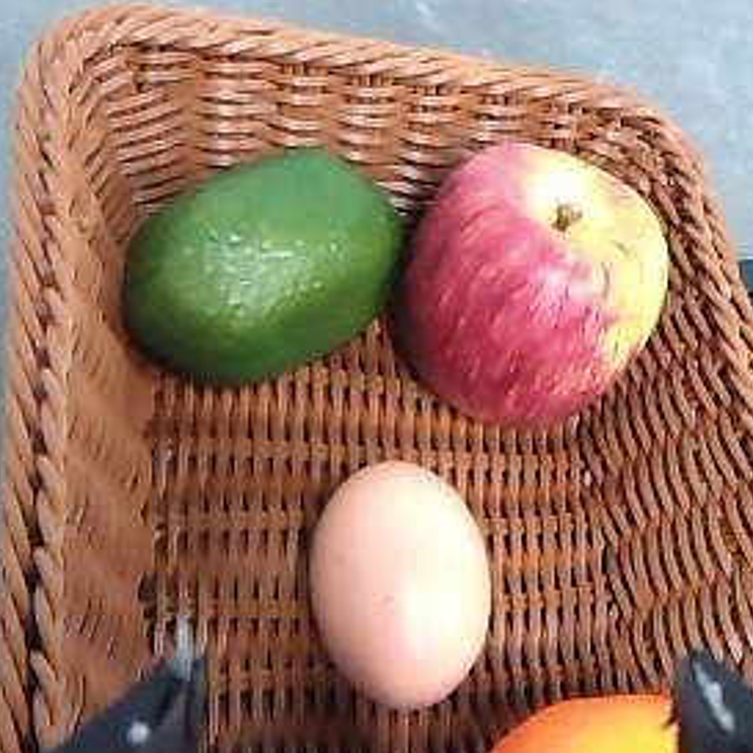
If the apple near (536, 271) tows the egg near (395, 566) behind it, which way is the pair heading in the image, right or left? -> right
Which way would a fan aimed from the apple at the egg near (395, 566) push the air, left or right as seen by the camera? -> left
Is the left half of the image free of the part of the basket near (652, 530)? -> yes
